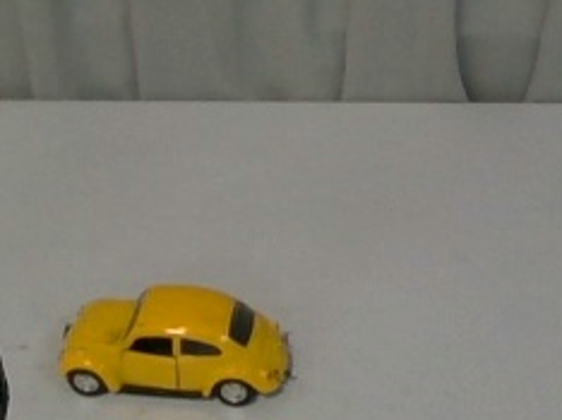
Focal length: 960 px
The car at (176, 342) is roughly 47 mm across.
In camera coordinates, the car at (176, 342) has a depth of 414 mm.
